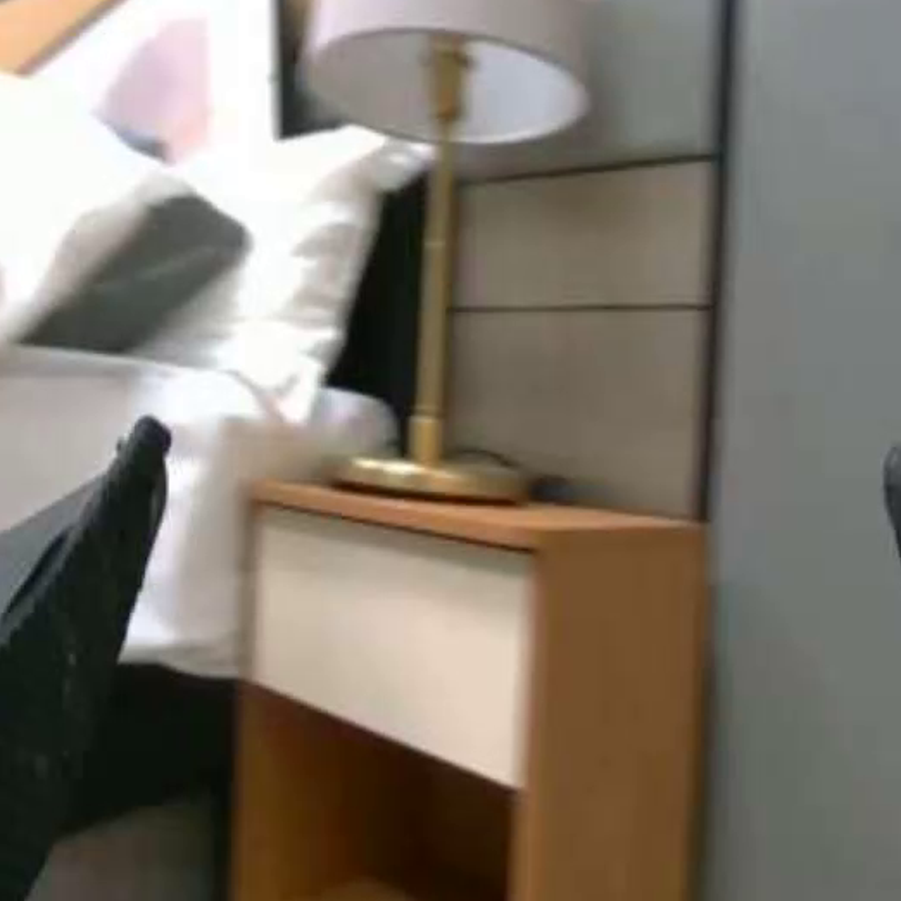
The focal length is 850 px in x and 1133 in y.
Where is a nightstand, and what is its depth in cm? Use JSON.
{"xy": [468, 724], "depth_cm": 70.4}
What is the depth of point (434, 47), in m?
0.913
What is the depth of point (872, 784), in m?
0.830
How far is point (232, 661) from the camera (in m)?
0.879
